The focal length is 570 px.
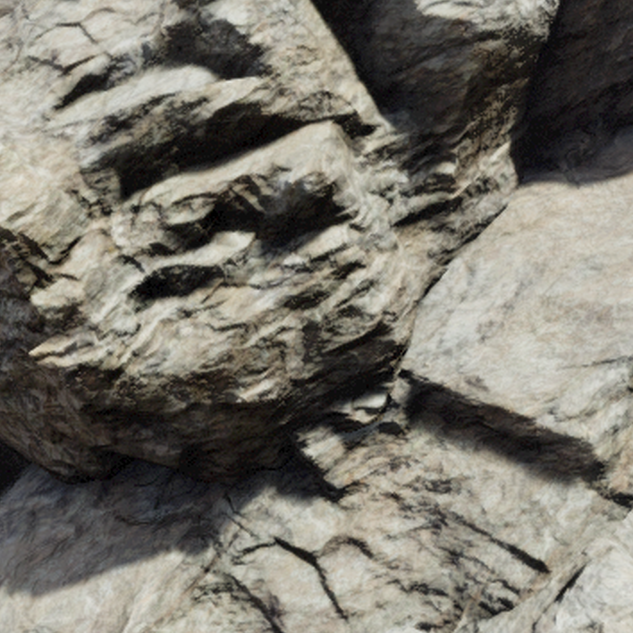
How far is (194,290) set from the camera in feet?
13.6

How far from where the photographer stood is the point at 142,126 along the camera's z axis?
393 cm

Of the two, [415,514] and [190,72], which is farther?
[415,514]

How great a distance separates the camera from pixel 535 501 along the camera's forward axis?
4098 millimetres

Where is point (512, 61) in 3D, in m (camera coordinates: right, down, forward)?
(1.43, -1.85, 4.65)

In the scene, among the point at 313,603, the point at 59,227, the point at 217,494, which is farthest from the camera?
the point at 217,494

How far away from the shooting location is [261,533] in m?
4.66

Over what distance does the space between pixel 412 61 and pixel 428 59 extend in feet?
0.40

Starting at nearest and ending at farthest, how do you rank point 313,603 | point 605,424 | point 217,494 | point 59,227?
point 59,227 → point 605,424 → point 313,603 → point 217,494

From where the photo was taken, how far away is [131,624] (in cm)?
448

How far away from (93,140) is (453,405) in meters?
3.23

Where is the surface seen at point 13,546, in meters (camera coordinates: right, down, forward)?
(-2.99, 2.27, 5.18)

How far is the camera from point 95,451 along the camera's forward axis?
16.0ft

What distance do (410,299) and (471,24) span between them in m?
1.86

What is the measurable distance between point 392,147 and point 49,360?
2.93 metres

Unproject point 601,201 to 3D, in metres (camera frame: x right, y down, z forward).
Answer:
(2.36, -0.92, 5.14)

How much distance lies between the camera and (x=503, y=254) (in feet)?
16.3

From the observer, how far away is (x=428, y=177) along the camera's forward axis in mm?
4636

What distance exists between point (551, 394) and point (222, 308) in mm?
2425

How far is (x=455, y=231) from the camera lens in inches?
193

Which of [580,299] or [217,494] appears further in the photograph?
[217,494]

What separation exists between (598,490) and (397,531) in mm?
1459
